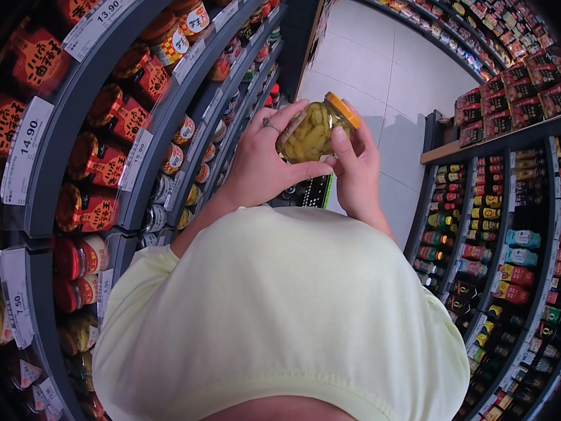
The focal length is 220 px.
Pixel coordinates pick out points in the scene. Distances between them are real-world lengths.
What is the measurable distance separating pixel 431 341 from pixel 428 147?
6.266ft

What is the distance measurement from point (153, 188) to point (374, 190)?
409 millimetres

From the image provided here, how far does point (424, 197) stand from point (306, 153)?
5.310 feet

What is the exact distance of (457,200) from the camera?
1.13m

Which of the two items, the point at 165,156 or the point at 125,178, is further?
the point at 165,156

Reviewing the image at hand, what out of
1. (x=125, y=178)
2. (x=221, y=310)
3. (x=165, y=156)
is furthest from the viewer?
(x=165, y=156)

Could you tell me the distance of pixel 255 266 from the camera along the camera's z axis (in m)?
0.17

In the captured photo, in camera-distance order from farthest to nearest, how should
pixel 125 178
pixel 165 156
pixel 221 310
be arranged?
pixel 165 156 > pixel 125 178 > pixel 221 310

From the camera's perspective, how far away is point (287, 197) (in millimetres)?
1272

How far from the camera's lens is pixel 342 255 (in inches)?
7.38

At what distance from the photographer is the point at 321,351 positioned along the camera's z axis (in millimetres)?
130

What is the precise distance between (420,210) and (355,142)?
1.53 m

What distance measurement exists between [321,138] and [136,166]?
282 mm

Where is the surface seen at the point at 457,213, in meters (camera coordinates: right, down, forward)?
(1.263, 0.014, 1.145)

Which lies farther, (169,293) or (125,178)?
(125,178)

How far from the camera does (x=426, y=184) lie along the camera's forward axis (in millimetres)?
1429

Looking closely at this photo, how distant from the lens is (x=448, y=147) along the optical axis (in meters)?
1.22

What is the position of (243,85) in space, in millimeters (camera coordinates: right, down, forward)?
(-133, -456, 679)

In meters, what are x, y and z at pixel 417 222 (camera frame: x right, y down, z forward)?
(1.058, 0.085, 1.421)

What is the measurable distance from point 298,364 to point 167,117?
37.7 cm

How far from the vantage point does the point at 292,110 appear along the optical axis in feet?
0.75

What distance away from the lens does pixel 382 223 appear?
26.5 centimetres
